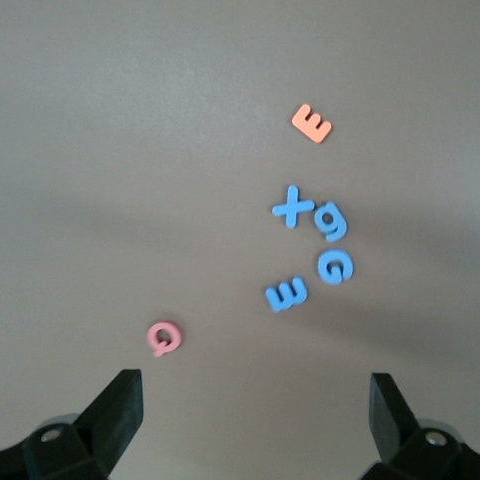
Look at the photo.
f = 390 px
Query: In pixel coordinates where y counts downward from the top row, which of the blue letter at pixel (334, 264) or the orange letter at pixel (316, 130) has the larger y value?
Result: The blue letter.
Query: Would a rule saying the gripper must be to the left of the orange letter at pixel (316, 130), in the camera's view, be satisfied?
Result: Yes.
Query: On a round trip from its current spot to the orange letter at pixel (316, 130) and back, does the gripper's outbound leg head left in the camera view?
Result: No.
